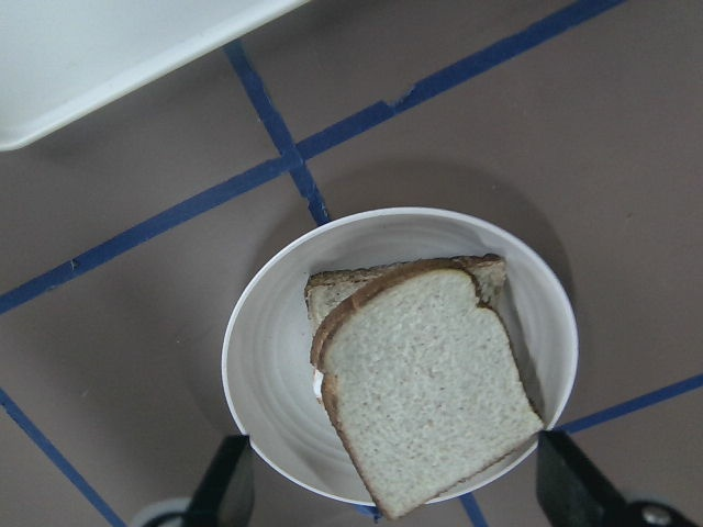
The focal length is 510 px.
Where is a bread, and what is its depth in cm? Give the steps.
Position in the image: (425, 401)
Edge pixels: (335, 426), (505, 332)
Size in pixels = √((505 - 335)² + (426 - 332)²) = 194 px
Real size ≈ 10.2 cm
Distance from the camera = focal length · real size / size in pixels = 510 · 10.2 / 194 = 26.8 cm
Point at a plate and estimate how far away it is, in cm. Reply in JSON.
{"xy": [267, 370], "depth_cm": 30.8}
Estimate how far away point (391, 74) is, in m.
0.249
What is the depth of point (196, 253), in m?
0.286
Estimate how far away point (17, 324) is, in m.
0.303
